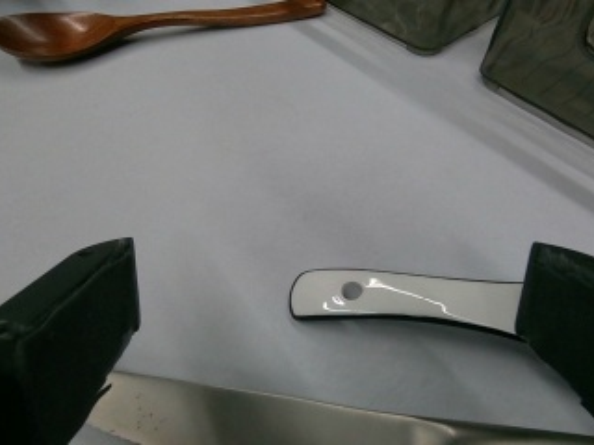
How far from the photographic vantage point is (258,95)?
0.630 ft

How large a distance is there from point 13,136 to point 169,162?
82 mm

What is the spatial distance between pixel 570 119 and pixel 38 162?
0.742 feet

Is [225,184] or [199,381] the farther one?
[225,184]

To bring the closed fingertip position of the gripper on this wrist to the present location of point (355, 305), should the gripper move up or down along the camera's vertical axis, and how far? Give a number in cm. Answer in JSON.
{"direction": "down", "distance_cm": 1.7}

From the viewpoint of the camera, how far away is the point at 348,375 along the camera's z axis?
0.12 meters

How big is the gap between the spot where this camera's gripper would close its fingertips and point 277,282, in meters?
0.03

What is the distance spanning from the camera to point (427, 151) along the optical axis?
16.6 centimetres

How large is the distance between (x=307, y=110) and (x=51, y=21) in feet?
0.50

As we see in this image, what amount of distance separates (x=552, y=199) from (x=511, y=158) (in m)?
0.02

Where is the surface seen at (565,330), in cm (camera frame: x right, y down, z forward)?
(5.0, 2.0, 7.7)

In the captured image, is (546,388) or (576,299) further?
(546,388)

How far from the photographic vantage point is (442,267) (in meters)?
0.14

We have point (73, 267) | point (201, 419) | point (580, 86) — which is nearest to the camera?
point (73, 267)

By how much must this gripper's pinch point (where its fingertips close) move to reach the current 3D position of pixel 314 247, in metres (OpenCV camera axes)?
(0.001, 0.002, 0.029)

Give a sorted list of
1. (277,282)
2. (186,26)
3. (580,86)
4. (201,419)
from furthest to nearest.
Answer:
(186,26), (580,86), (277,282), (201,419)

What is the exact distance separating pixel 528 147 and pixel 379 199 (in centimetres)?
6.7

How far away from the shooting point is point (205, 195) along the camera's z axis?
0.16 meters

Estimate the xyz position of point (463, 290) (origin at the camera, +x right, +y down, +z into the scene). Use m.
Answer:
(0.049, 0.020, 0.119)

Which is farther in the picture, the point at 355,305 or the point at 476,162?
the point at 476,162

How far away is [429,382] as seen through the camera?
0.374 ft

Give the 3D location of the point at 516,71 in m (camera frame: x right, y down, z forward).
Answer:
(0.094, -0.064, 0.173)

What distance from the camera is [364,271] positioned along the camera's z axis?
12.4cm

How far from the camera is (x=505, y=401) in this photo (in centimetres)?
11.0

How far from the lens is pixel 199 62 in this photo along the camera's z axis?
0.692 feet

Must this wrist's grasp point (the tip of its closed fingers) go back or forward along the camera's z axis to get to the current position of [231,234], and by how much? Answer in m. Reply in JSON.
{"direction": "forward", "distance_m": 0.033}

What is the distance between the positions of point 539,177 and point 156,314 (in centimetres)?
14.8
